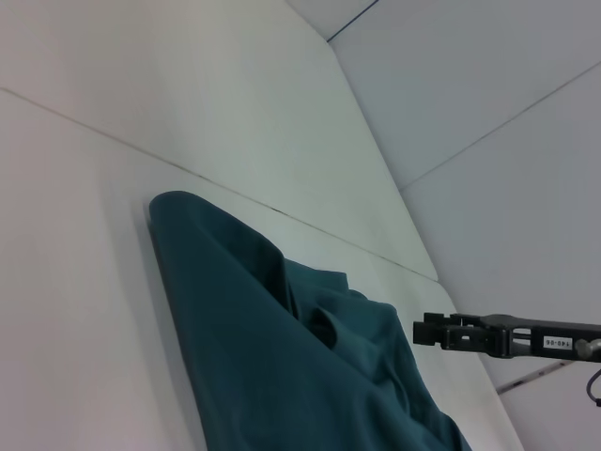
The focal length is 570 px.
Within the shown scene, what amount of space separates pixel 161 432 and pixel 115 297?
0.083 m

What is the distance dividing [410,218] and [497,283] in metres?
0.183

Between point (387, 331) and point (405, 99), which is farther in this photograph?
point (405, 99)

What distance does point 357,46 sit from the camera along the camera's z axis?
1.149m

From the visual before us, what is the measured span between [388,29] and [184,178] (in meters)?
0.774

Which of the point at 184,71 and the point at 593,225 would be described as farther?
the point at 593,225

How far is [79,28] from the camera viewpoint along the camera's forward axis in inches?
18.33

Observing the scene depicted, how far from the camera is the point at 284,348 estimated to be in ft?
1.219

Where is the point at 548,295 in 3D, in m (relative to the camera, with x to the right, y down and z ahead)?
(0.379, 0.099, 0.860)

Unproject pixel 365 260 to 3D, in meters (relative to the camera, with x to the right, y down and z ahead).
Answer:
(0.089, 0.039, 0.713)

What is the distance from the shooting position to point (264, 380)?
1.193ft

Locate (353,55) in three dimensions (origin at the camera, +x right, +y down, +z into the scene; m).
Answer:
(0.118, -0.347, 1.150)

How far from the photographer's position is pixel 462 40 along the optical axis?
3.338 ft

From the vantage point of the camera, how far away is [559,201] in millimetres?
877

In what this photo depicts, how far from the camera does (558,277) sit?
857 millimetres

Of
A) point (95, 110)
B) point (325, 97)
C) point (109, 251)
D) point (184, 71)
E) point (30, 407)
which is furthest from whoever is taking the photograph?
point (325, 97)

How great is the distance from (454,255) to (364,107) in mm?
346

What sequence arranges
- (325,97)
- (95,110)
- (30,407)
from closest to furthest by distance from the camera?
1. (30,407)
2. (95,110)
3. (325,97)

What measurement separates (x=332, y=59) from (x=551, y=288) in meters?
0.603

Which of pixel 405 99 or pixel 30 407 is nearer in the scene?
pixel 30 407

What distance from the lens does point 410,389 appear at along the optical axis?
22.57 inches

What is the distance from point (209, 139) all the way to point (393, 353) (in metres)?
0.280

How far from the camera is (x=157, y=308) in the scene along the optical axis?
1.200 feet
